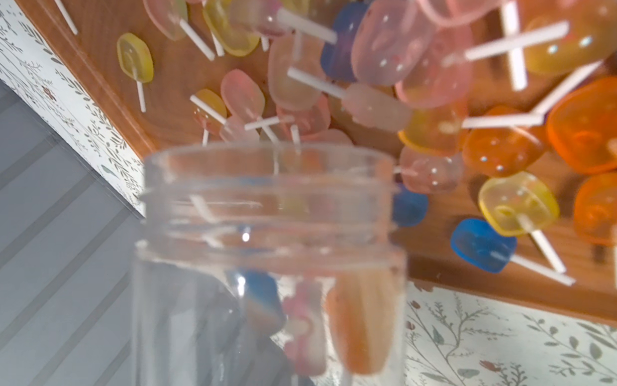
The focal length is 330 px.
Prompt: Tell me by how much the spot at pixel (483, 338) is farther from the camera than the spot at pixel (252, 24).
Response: 8.3 cm

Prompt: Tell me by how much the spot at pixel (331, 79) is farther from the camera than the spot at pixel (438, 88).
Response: 2.1 cm

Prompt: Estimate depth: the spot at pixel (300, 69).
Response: 13.3 cm

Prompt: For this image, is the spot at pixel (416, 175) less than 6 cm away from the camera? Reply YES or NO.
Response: NO

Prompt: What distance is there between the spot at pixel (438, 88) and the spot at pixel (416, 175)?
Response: 4.1 cm

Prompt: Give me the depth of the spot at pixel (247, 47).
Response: 14.2 cm

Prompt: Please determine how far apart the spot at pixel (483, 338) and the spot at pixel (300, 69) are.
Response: 18.5 cm

